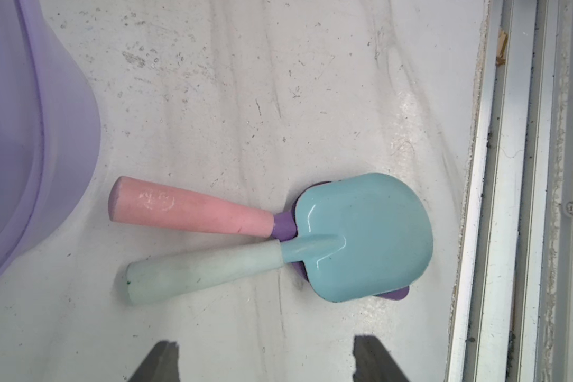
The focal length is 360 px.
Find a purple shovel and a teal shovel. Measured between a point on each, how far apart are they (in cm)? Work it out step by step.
Purple shovel: at (184, 208), depth ≈ 20.8 cm
Teal shovel: at (360, 237), depth ≈ 23.1 cm
Difference in the image plane ≈ 11.1 cm
Depth difference = 23.1 − 20.8 = 2.3 cm
Straight-line distance = √(difference in the image plane² + depth difference²) = √(11.1² + 2.3²) = 11.3 cm
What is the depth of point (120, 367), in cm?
22.9
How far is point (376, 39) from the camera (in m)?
0.288
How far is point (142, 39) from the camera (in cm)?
27.7
